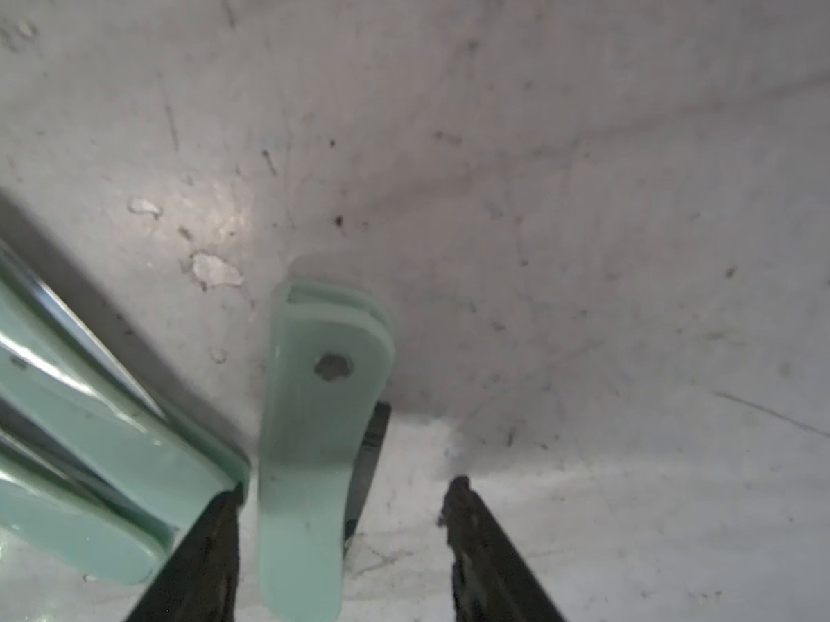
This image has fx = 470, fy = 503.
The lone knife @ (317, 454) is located 1.6cm from the end effector's fingertips.
